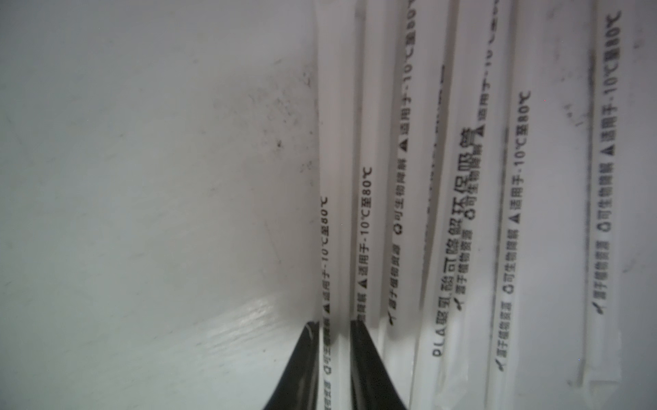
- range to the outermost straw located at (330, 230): 0.090 metres
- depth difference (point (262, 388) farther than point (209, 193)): 0.021 metres
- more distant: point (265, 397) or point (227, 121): point (265, 397)
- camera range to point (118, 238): 0.087 metres
